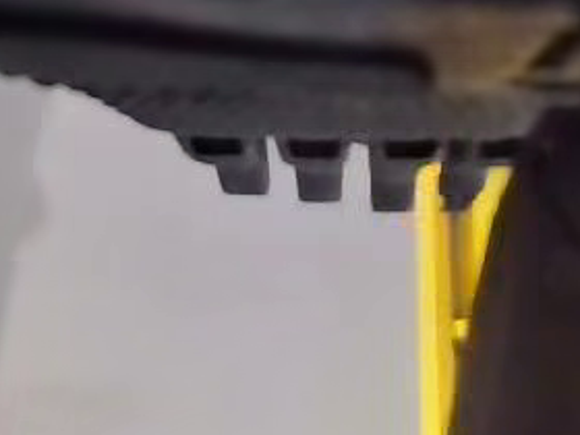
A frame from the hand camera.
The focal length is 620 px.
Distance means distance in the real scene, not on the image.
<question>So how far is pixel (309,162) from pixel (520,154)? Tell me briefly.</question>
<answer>Somewhere around 6.3 centimetres.</answer>
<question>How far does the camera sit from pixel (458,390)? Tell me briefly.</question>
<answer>It's 6.6 centimetres away.</answer>
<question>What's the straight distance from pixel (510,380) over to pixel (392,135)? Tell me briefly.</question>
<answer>That's roughly 3.6 centimetres.</answer>
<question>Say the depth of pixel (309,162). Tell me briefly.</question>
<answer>The camera is 12.0 centimetres from pixel (309,162).</answer>
